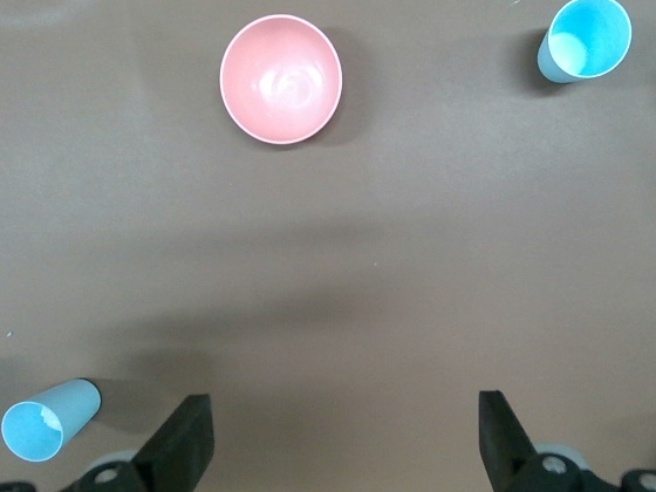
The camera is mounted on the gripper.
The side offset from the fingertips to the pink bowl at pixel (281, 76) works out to 95 mm left.
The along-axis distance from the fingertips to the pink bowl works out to 376 mm.
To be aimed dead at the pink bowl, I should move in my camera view up.
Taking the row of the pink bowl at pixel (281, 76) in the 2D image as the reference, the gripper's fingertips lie below it.
